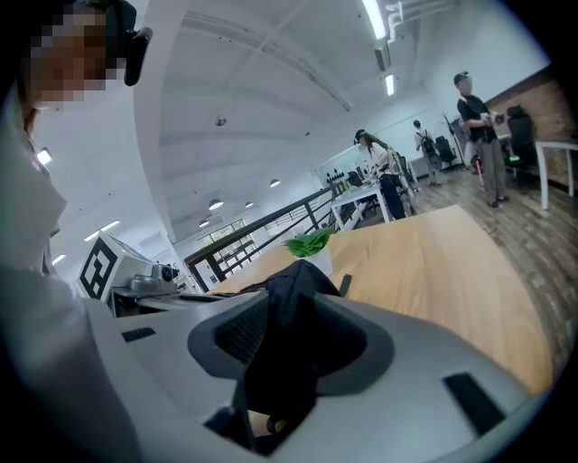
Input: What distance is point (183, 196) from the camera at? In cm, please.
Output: 422.7 centimetres
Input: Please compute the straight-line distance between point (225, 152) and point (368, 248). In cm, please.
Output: 474.3 centimetres
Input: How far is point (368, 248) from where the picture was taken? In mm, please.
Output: 434 millimetres
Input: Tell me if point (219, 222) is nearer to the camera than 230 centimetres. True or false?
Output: false
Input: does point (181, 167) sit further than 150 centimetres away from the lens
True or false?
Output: true
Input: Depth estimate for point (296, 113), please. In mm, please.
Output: 3476 millimetres
